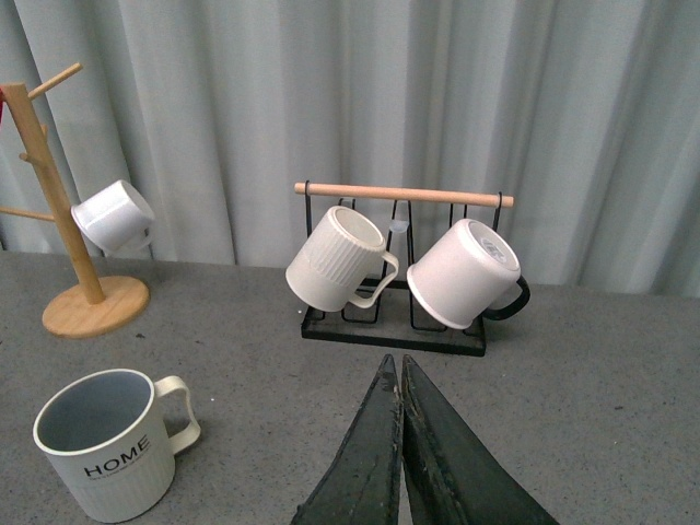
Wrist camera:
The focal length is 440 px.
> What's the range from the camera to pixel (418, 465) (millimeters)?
77 mm
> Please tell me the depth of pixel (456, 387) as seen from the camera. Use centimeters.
47.6 cm
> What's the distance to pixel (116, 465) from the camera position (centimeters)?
31.4 cm
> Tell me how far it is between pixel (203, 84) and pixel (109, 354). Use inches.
14.2 in
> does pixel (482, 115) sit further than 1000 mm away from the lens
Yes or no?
No
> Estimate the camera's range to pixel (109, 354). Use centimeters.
52.4 cm
